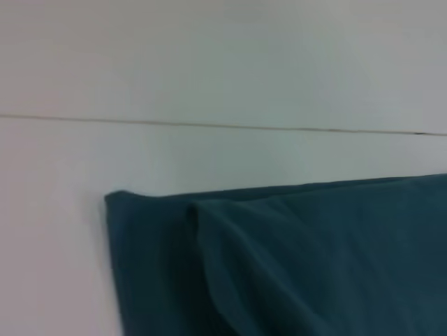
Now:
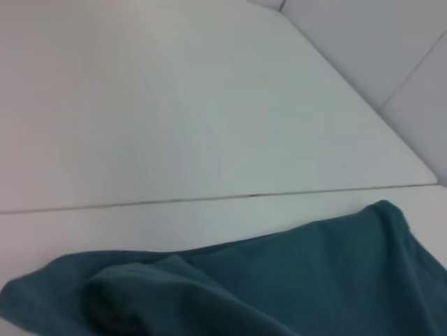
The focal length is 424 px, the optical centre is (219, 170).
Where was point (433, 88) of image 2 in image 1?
out of view
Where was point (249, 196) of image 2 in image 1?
[413, 133]
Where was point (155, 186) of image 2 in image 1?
[316, 113]
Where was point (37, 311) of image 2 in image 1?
[226, 215]
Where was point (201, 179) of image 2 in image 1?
[361, 111]
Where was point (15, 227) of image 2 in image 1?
[196, 137]
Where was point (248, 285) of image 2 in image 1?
[423, 222]
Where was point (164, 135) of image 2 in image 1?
[319, 64]
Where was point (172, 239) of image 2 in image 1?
[340, 167]
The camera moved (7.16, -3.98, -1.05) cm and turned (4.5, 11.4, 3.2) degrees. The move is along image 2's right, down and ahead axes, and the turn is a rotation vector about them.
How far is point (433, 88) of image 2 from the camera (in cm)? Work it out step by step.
In image 1: out of view, so can't triangulate
Depth ≈ 79.8 cm
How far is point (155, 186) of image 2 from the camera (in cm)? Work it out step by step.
In image 1: (316, 113)
Lens distortion: small
Without the rotation = (316, 113) rotated by (-4.5, -11.4, -3.2) degrees = (227, 145)
Shift in x = 227 - 155 = 72 px
Pixels from centre = 227 - 219 = 8 px
Depth = (focal length · move right - pixels from centre · move ahead) / shift = (424 · 7.16 - 8 · (-1.05)) / 72 = (3035.84 - (-8.4)) / 72 = 3044.24 / 72 = 42.3 cm
